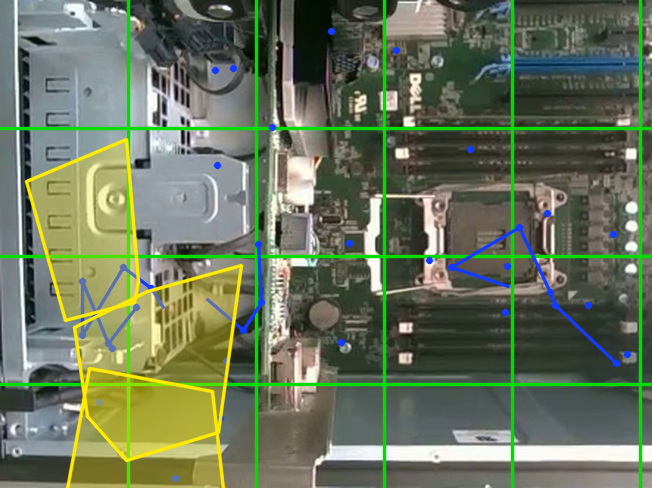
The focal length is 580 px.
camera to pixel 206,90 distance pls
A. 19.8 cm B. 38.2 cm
B.
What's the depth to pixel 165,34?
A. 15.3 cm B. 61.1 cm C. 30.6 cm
C.
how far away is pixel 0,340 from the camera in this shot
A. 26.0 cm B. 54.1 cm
A.
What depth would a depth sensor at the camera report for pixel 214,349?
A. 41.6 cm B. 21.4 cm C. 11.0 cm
A.
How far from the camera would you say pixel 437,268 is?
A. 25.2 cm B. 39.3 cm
B.
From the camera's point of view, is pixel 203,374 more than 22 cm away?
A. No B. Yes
B.
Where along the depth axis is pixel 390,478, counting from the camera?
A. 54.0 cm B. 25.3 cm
B.
